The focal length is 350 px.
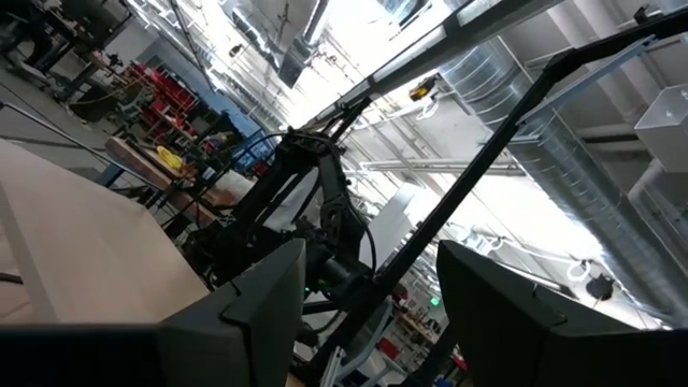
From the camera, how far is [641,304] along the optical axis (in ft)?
9.72

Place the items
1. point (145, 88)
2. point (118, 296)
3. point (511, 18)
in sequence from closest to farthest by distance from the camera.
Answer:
point (118, 296)
point (511, 18)
point (145, 88)

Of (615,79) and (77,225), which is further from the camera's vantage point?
(615,79)

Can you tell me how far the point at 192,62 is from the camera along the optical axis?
15.645 feet

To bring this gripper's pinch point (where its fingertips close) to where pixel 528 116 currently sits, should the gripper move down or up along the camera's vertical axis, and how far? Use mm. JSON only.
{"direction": "up", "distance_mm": 210}

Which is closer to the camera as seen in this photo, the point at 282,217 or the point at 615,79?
the point at 282,217

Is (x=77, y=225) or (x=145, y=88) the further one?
(x=145, y=88)

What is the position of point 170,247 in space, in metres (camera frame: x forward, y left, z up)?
(0.423, 0.214, -0.063)

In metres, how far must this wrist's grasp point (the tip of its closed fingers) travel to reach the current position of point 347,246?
0.53

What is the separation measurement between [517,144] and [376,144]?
269.3 centimetres

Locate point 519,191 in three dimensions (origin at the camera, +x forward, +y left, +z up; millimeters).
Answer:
(3407, -1704, 42)

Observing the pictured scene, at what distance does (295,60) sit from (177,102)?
173.1cm

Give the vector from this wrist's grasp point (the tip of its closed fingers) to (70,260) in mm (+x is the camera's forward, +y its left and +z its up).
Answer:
(140, 210, -28)

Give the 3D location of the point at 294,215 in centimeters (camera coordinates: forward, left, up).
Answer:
(76.7, 11.5, -4.2)

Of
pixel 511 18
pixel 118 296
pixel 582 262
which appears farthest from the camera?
pixel 582 262

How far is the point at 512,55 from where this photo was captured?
2.29 m

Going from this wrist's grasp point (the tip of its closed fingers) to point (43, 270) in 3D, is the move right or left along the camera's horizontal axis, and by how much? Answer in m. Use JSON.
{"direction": "left", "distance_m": 0.204}

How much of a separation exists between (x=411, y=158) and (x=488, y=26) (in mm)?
3173

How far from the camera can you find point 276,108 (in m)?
5.11

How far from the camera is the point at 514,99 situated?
7.769 feet

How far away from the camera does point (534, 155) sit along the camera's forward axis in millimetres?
2518

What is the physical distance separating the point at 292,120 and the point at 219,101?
1.05 meters

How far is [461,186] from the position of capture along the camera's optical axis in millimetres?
804

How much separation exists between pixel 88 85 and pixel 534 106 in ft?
16.74

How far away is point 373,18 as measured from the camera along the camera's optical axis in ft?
9.98

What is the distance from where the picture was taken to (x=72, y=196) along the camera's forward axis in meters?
0.34

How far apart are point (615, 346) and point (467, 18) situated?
183.8 centimetres
